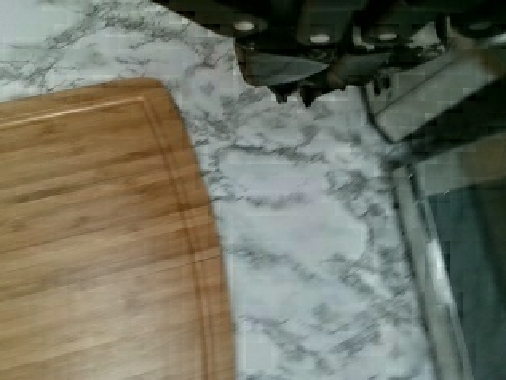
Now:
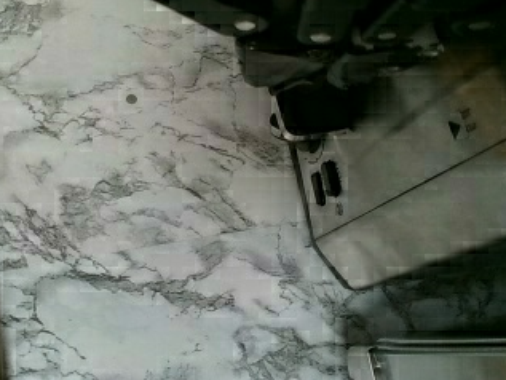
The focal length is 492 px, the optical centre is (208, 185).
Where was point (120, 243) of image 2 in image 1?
[258, 128]
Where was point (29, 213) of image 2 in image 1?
[206, 114]
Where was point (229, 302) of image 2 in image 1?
[321, 158]
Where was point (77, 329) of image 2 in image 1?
[241, 175]
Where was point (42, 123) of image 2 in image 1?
[204, 61]
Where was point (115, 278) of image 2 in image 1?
[257, 148]
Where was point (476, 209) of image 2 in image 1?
[456, 88]
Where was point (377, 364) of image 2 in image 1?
[411, 174]
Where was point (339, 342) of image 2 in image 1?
[385, 176]
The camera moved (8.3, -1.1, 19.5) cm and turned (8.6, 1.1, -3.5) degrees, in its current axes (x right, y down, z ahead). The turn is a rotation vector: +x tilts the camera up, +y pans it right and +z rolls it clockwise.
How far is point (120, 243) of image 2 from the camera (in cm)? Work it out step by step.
Match in image 1: (258, 128)
Lens distortion: small
Corrected for the turn = (258, 128) rotated by (-8.6, -1.1, 3.5) degrees = (249, 205)
Parallax in x = 249 - 120 = 129 px
Pixels from centre = 249 - 208 = 41 px
Depth = (focal length * move right - pixels from centre * move ahead) / parallax = (492 * 8.3 - 41 * 19.5) / 129 = (4083.6 - 799.5) / 129 = 3284.1 / 129 = 25.5 cm
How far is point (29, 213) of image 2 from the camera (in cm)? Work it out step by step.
Match in image 1: (206, 114)
Lens distortion: small
Corrected for the turn = (206, 114) rotated by (-8.6, -1.1, 3.5) degrees = (199, 188)
Parallax in x = 199 - 29 = 170 px
Pixels from centre = 199 - 208 = -9 px
Depth = (focal length * move right - pixels from centre * move ahead) / parallax = (492 * 8.3 - (-9) * 19.5) / 170 = (4083.6 - (-175.5)) / 170 = 4259.1 / 170 = 25.1 cm
